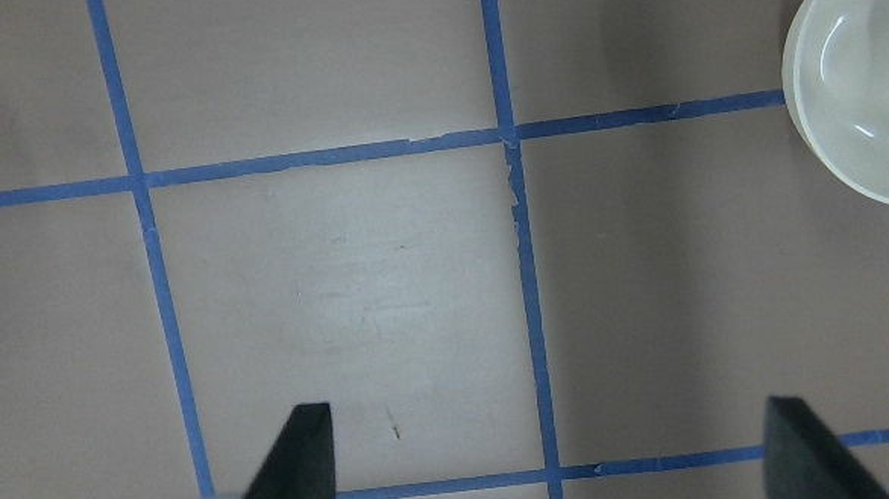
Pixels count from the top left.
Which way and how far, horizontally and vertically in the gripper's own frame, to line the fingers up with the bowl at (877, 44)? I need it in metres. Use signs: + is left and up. [-0.221, 0.098]
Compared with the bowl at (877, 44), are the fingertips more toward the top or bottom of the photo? bottom
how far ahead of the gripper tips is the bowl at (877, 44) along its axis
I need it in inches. 11.1
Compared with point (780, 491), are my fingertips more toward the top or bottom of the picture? top
